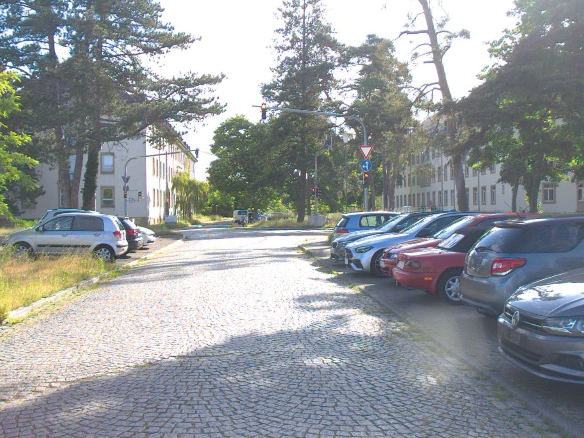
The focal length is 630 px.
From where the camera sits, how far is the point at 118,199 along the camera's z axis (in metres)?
67.4

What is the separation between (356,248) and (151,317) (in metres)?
7.43

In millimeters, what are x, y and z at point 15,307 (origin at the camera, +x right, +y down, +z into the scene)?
(-4501, 1380, 10145)

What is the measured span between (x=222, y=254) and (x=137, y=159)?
156 ft

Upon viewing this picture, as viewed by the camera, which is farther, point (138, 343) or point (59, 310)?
point (59, 310)

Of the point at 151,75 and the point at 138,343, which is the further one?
the point at 151,75

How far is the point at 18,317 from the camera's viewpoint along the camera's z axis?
9.59 m

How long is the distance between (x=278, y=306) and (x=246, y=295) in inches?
48.3

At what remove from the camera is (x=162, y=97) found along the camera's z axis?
3957cm

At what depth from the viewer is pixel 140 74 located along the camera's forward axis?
37361 millimetres

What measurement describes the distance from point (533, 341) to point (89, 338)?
507 centimetres

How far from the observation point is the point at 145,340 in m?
7.53

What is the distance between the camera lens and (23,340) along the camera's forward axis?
308 inches

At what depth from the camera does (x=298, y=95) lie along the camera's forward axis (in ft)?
212

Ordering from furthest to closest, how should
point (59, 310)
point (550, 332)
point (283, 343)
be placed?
point (59, 310) → point (283, 343) → point (550, 332)

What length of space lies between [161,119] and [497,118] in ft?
75.4

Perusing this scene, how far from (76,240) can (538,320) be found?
52.3 ft

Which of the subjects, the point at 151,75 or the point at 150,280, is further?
the point at 151,75

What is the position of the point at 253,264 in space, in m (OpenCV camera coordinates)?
(-1.11, 1.26, 18.19)

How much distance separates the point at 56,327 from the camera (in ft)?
28.5

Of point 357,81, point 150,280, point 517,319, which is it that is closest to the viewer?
point 517,319

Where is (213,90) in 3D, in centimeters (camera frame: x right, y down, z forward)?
(-530, -828, 4219)

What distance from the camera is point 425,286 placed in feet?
35.3
